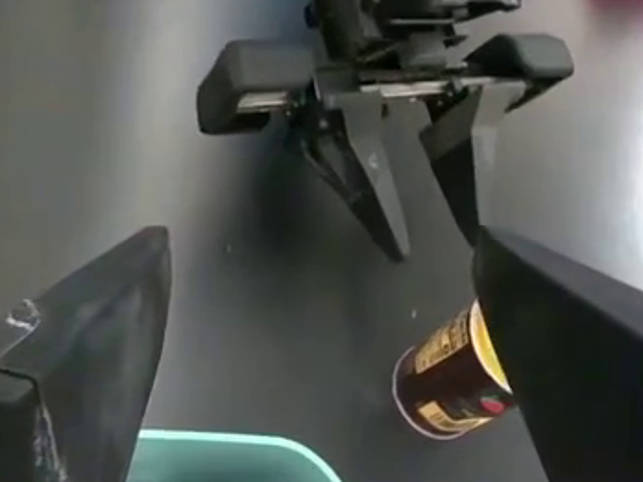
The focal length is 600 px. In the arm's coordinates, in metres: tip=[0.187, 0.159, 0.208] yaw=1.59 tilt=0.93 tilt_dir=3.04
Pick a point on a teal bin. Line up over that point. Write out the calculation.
Teal bin: pixel (185, 460)
Where the gripper would land: (227, 430)
Gap right in the image: about -0.021 m
Gap up in the image: about -0.019 m
Image right, in the arm's axes = (cos(yaw), sin(yaw)) = (cos(1.59), sin(1.59)) = (-0.019, 1.000)
Image up, in the arm's axes = (-sin(yaw), cos(yaw)) = (-1.000, -0.019)
Move = gap right * image right + gap up * image up = -0.021 * (-0.019, 1.000) + (-0.019) * (-1.000, -0.019) = (0.019, -0.021) m
Goal = tip + move = (0.187, 0.159) + (0.019, -0.021) = (0.206, 0.138) m
Length of the move = sqrt(0.019^2 + (-0.021)^2) = 0.028 m
Lined up already (within 0.02 m)? 0.028 >= 0.02, so no
